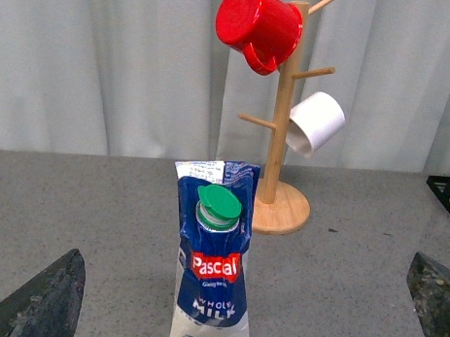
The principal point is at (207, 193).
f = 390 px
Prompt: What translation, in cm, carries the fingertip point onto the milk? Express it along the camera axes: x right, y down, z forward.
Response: [-0.9, 5.3, 16.9]

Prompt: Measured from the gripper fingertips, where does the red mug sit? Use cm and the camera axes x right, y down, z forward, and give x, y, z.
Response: [4.0, -19.3, 27.7]

